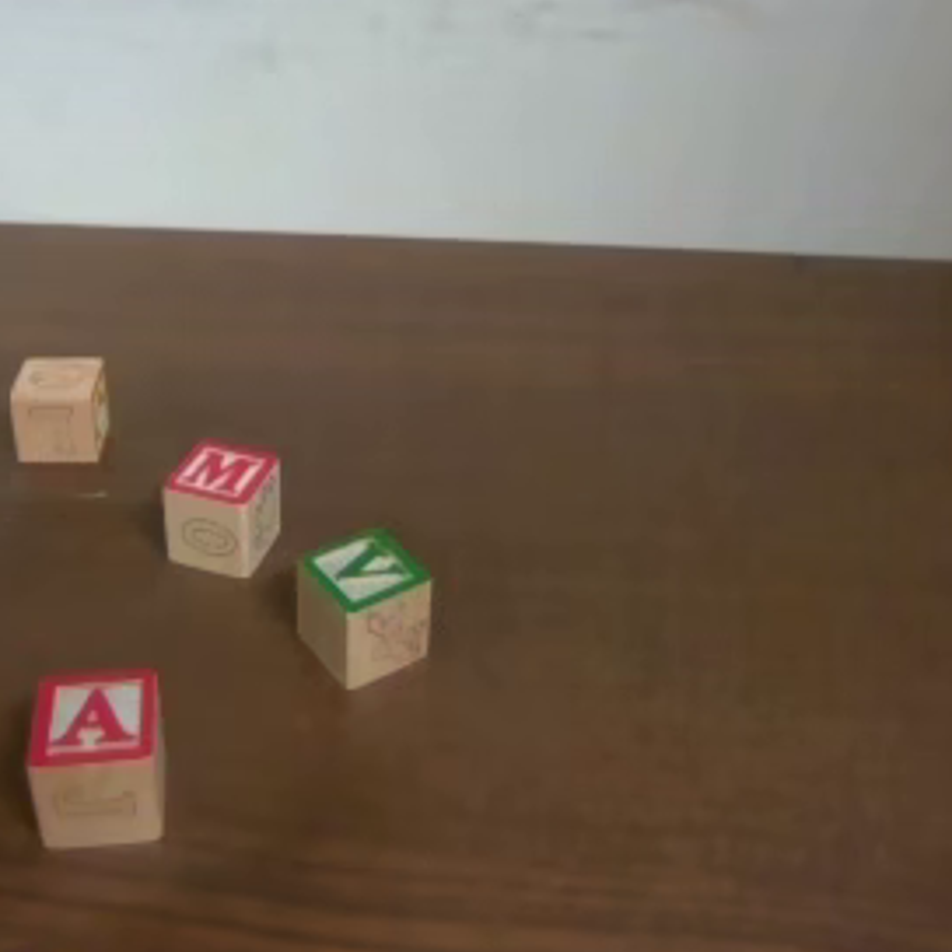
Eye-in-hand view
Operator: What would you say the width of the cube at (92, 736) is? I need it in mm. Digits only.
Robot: 32
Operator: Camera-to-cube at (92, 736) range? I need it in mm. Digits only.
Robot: 278
